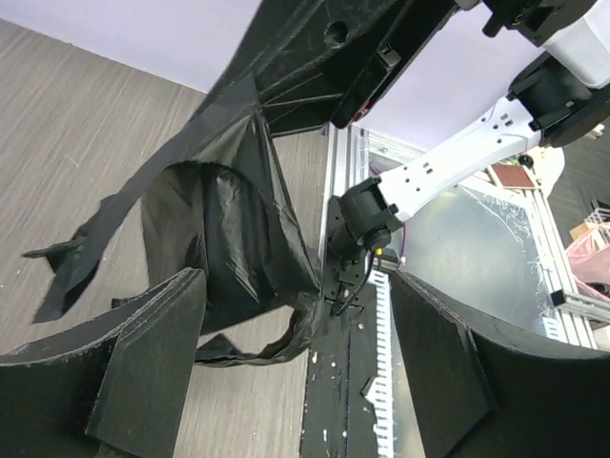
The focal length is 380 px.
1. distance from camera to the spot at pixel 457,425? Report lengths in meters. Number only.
0.086
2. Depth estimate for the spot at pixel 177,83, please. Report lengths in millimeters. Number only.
689
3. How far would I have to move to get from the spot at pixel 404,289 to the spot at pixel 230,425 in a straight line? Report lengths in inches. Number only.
15.3
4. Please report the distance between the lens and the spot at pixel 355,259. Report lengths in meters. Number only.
0.591
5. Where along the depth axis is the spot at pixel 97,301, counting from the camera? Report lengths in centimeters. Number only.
45.2
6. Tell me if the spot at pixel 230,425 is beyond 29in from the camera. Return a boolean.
false
